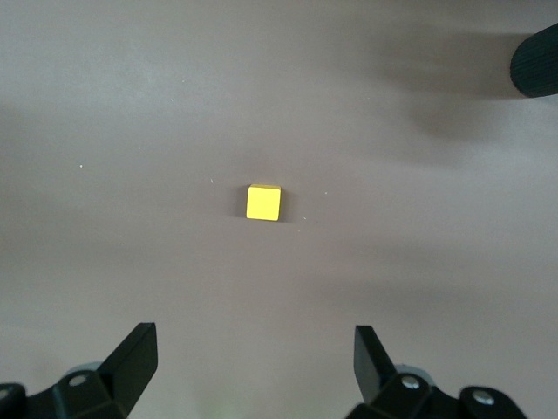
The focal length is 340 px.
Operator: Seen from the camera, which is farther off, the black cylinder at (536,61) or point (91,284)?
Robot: point (91,284)
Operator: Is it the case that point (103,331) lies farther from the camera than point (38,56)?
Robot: yes
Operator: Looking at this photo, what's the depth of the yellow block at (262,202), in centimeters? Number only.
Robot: 52.7
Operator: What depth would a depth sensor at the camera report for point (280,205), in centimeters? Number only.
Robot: 57.1
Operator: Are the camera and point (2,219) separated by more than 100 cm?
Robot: no
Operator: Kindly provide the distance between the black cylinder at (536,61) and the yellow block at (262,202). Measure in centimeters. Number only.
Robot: 43.8
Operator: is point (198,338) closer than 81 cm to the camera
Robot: yes
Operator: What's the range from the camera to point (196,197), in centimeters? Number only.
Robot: 57.0
